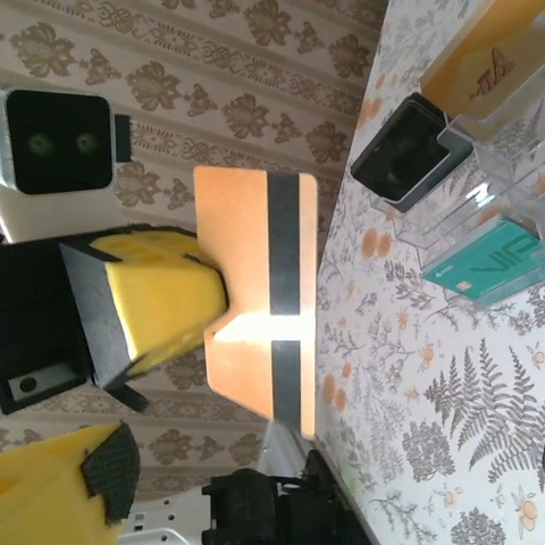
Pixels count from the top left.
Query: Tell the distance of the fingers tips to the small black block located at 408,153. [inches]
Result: 10 inches away.
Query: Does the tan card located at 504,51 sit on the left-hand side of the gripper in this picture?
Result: No.
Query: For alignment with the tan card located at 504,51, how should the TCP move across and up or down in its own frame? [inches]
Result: Move 4 inches right and 3 inches up.
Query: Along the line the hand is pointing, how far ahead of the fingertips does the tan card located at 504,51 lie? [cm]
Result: It's 20 centimeters.
